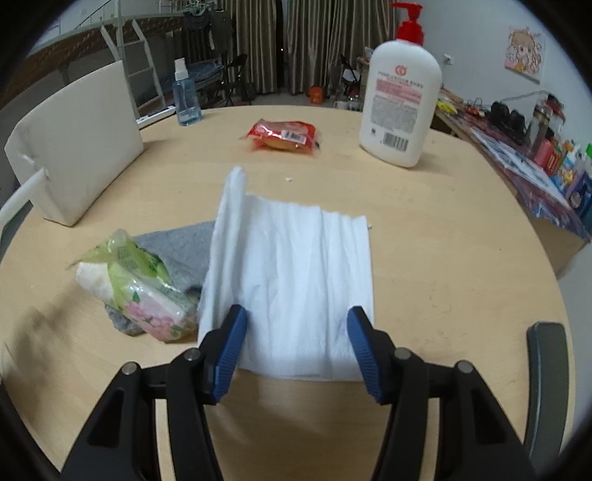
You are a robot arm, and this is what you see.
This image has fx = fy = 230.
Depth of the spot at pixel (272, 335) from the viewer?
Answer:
About 4.6 inches.
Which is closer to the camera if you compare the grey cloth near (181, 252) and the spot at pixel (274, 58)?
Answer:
The grey cloth near (181, 252) is nearer the lens.
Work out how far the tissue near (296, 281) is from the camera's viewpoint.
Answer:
Depth: 5.3 inches.
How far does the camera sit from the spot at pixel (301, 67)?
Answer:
The depth is 95.9 inches.
